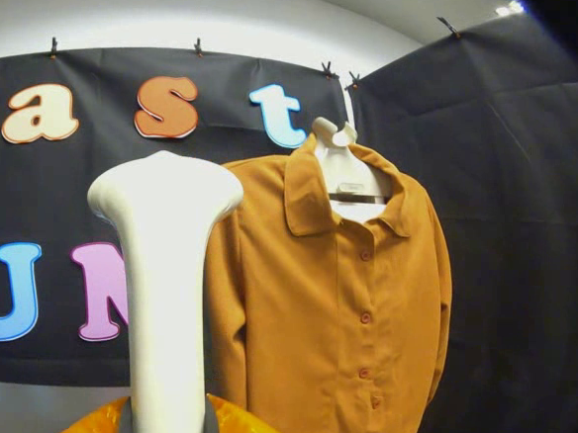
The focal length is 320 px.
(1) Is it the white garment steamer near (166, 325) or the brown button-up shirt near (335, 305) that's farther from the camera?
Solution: the brown button-up shirt
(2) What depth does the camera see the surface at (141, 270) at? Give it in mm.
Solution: 123 millimetres
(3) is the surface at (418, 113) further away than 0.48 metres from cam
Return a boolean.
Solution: true
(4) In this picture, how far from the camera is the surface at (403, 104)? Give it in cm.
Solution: 114.7 centimetres
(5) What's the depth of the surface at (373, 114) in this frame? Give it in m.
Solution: 1.319 metres
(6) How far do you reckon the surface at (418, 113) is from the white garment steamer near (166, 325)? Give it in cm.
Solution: 121.8 centimetres
